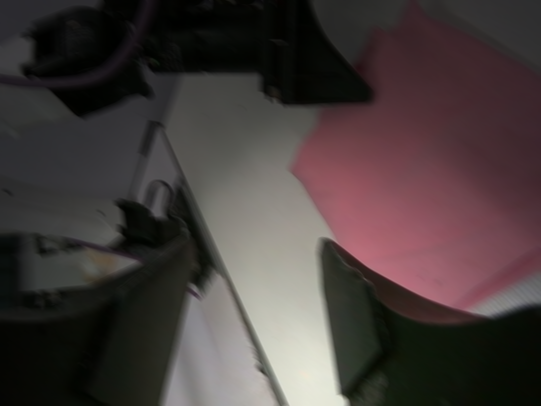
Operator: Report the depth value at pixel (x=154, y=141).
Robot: around 0.799 m
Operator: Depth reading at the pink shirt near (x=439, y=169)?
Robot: around 0.266 m
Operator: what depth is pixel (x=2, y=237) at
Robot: around 2.413 m
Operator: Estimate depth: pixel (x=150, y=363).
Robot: around 0.097 m
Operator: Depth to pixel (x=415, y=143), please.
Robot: around 0.283 m
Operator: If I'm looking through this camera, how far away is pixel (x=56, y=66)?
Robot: around 0.256 m
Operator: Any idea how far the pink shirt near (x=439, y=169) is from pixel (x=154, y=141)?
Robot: around 0.690 m
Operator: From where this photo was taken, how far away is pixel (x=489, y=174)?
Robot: around 0.239 m
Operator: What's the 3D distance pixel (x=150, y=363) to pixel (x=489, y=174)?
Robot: around 0.251 m
